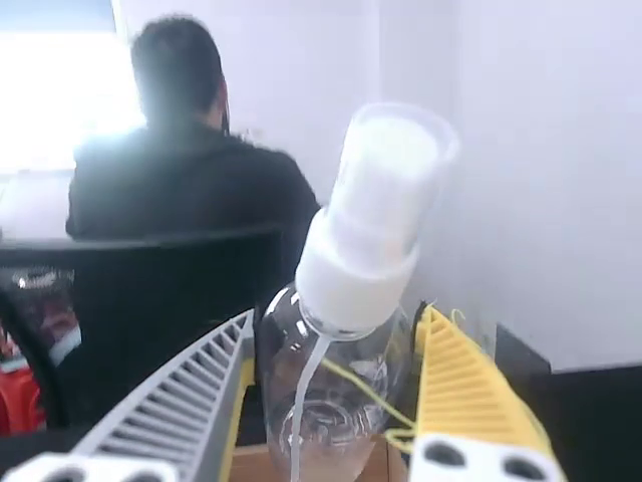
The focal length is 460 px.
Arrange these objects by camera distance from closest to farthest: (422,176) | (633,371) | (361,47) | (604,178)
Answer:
(422,176) → (633,371) → (604,178) → (361,47)

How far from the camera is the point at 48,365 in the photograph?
770 mm

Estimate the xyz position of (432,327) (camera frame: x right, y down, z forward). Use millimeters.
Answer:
(32, 24, 117)

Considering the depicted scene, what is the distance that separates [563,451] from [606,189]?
726 mm

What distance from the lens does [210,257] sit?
0.648 metres

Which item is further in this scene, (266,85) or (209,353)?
(266,85)

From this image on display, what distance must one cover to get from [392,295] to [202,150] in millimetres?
757

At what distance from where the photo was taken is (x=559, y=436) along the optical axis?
1.514 feet

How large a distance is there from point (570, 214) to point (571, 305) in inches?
9.29

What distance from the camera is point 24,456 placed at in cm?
46.5

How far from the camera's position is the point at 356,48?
1679 mm

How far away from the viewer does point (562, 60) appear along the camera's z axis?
1.060 metres

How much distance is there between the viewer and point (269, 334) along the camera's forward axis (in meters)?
0.124

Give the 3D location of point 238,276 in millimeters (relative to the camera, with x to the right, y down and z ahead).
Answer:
(-104, 61, 669)

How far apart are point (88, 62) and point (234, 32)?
27.63 inches

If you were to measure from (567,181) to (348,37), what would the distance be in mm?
955

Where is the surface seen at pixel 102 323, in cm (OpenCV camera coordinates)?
(-30.9, 13.3, 68.5)

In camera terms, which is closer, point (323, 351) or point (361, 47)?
point (323, 351)

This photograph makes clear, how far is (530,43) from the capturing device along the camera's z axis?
1.169 m

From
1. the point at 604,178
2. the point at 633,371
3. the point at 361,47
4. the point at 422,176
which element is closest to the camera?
the point at 422,176

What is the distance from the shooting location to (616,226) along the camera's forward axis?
0.956 m

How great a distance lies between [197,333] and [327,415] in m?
0.601

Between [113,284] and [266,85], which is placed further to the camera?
[266,85]
